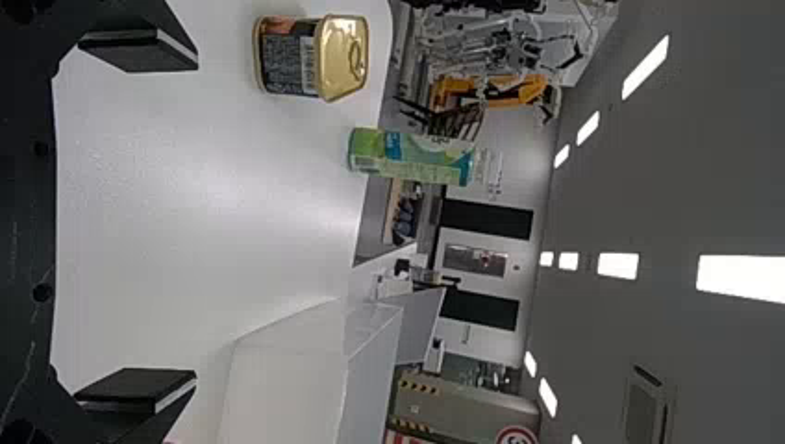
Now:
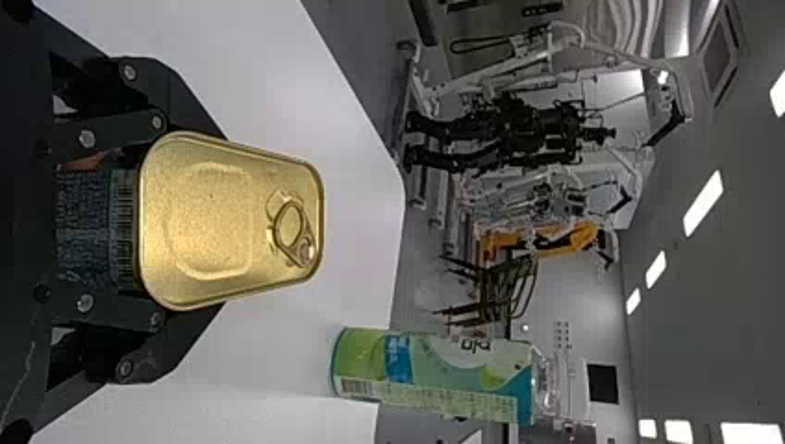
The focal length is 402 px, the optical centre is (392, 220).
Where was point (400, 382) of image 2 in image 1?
[393, 158]
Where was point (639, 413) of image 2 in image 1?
[543, 248]
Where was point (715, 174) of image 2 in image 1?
[664, 39]
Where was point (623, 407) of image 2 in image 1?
[531, 244]
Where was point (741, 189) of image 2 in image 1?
[684, 56]
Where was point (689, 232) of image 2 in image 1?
[626, 95]
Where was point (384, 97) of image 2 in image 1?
out of view
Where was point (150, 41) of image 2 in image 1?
out of view
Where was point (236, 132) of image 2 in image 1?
out of view
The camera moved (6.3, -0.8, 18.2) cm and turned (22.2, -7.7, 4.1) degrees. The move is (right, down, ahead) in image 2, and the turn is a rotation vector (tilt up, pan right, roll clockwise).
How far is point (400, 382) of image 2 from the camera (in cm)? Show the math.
Same point in image 1: (393, 158)
Lens distortion: small
Without the rotation = (393, 158) rotated by (-22.2, 7.7, -4.1) degrees = (450, 314)
Shift in y = 314 - 382 = -68 px
Pixels from centre = 314 - 220 = 94 px
Depth = (focal length * move down - pixels from centre * move ahead) / shift = (402 * (-0.8) - 94 * 18.2) / (-68) = (-321.6 - 1710.8) / (-68) = -2032.4 / (-68) = 29.9 cm
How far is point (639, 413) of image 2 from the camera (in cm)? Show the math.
Same point in image 1: (543, 248)
Lens distortion: small
Without the rotation = (543, 248) rotated by (-22.2, 7.7, -4.1) degrees = (638, 410)
Shift in y = 410 - 413 = -3 px, too small to triangulate
Depth ~ 554.2 cm
